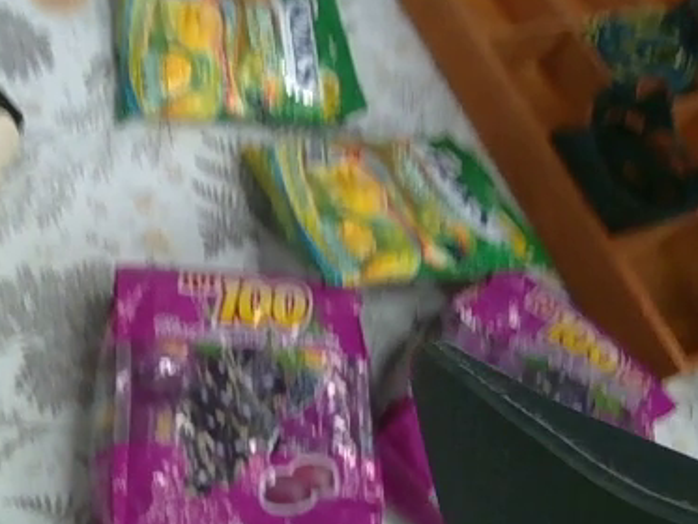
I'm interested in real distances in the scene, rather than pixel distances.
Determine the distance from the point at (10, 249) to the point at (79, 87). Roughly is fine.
13 centimetres.

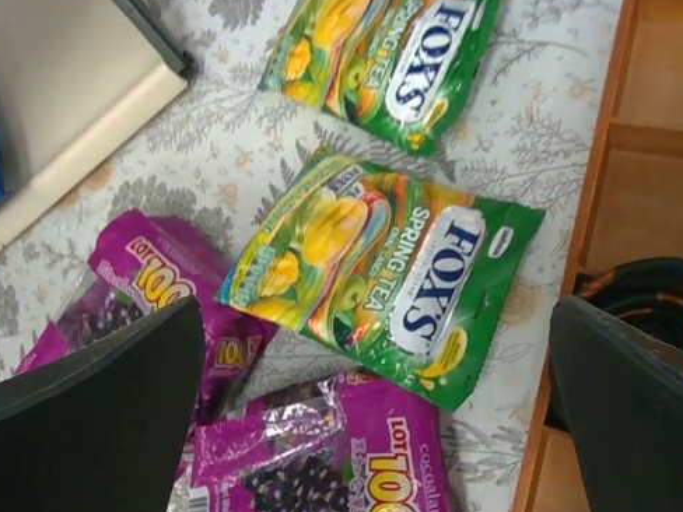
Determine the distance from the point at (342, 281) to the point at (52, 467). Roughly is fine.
28 centimetres.

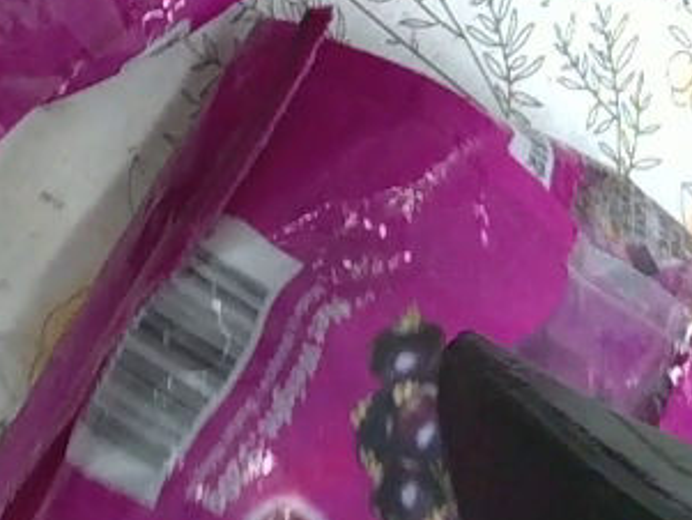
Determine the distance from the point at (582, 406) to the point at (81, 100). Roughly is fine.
12 centimetres.

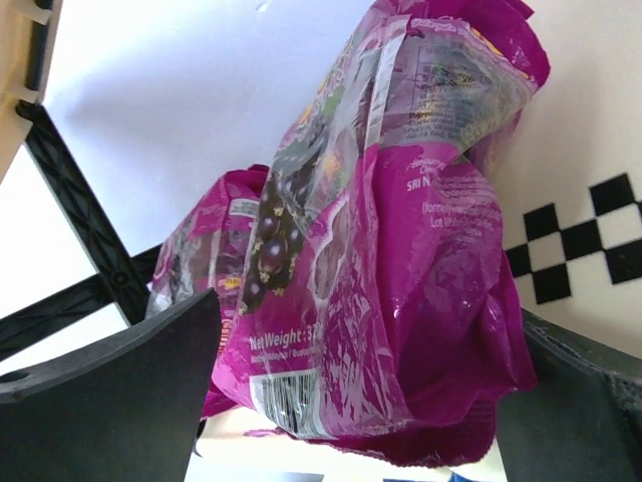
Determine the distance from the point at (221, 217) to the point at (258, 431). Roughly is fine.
13 centimetres.

